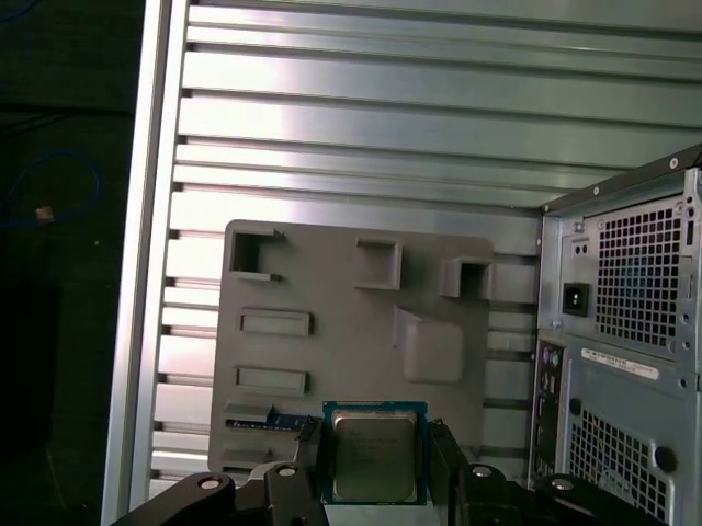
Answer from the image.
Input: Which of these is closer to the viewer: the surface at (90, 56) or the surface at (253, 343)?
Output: the surface at (253, 343)
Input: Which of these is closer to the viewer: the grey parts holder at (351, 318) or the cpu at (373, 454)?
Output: the cpu
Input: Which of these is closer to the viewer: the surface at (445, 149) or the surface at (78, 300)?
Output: the surface at (445, 149)
